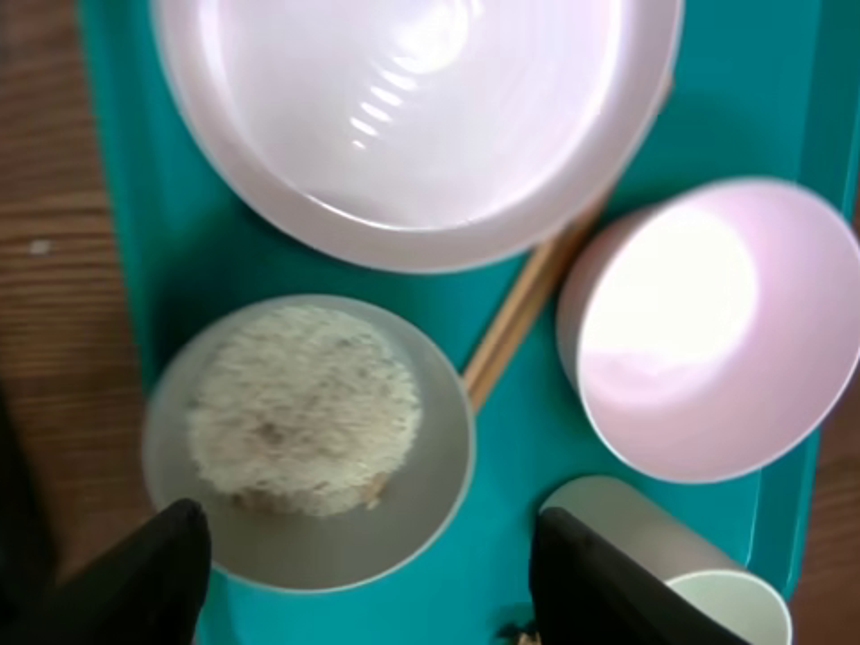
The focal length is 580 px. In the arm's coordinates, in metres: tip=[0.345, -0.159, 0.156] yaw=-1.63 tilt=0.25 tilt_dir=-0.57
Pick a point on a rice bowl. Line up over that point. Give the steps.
Rice bowl: at (309, 430)
Going straight down, the gripper lands at: (327, 322)
Gap right in the image ≈ -0.008 m
Gap up in the image ≈ -0.049 m
Image right, in the arm's axes = (cos(yaw), sin(yaw)) = (cos(-1.63), sin(-1.63)) = (-0.059, -0.998)
Image up, in the arm's axes = (-sin(yaw), cos(yaw)) = (0.998, -0.059)
Move = gap right × image right + gap up × image up = -0.008 × (-0.059, -0.998) + (-0.049) × (0.998, -0.059) = (-0.048, 0.011) m
Target = tip + move = (0.345, -0.159) + (-0.048, 0.011) = (0.297, -0.148) m
Distance to move = √((-0.048)² + 0.011²) = 0.049 m
Lined up before the move (within 0.02 m)? 0.049 ≥ 0.02, so no
